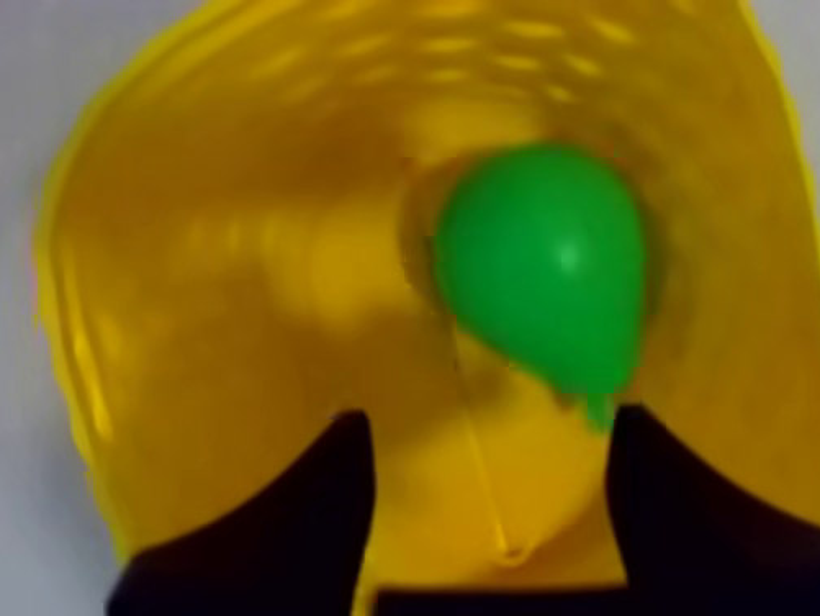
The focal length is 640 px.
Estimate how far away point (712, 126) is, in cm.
15.6
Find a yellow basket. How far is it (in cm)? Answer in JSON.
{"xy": [179, 328], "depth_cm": 17.6}
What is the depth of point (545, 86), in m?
0.194
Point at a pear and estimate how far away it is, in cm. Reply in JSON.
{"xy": [542, 262], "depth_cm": 18.3}
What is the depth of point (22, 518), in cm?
24.6
